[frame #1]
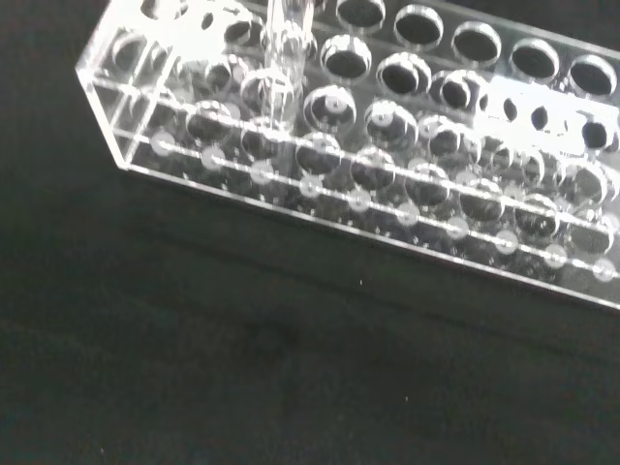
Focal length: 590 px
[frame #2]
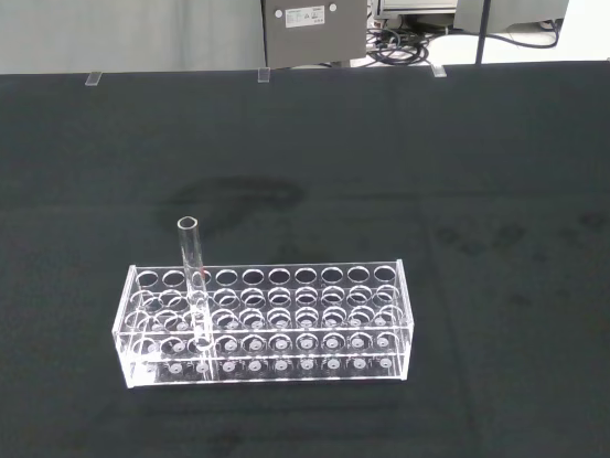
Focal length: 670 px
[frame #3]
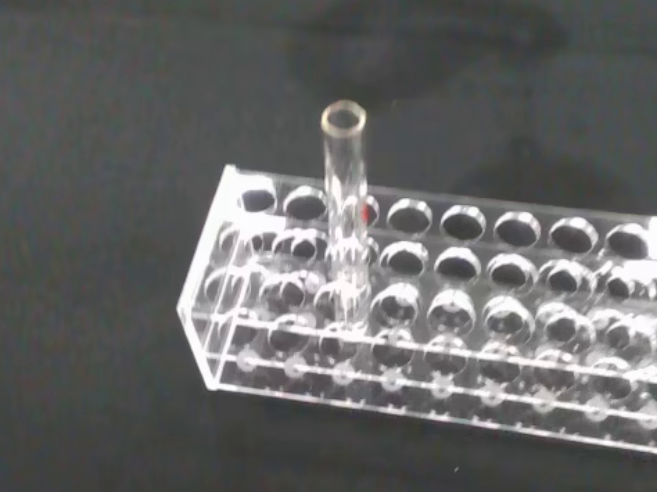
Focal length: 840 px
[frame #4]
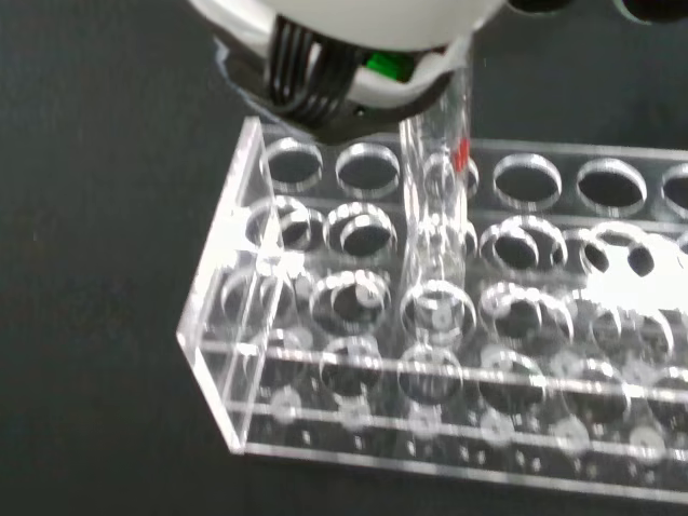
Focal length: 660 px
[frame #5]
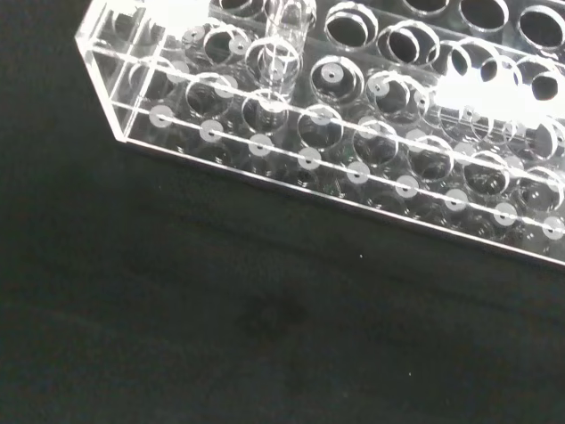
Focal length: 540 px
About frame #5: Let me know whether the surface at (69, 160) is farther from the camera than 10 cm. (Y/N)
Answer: Y
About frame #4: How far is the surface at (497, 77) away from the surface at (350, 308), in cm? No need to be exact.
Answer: 16
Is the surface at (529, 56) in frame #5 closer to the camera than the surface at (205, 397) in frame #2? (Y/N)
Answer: Y
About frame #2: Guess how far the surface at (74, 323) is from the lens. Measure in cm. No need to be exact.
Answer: 66
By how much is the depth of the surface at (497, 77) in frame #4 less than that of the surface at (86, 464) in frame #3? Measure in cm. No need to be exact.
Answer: 5
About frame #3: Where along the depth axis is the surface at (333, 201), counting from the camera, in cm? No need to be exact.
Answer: 34
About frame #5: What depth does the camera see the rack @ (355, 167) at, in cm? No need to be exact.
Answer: 22
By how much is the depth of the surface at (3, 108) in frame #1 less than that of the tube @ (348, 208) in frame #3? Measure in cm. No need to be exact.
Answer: 6
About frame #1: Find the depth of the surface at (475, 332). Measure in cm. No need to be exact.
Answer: 27
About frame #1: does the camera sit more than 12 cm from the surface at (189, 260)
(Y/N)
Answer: Y
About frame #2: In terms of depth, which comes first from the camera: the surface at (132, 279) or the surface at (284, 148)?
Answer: surface at (132, 279)
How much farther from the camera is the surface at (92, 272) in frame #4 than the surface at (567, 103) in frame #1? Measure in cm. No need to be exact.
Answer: 4
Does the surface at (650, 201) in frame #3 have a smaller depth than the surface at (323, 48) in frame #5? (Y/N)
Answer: N
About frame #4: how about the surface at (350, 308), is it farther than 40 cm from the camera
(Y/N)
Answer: N
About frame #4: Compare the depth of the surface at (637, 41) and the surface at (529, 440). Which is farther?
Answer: surface at (637, 41)
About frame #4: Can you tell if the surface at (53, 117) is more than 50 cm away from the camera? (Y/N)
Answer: N
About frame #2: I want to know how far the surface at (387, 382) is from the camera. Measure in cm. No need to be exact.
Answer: 60
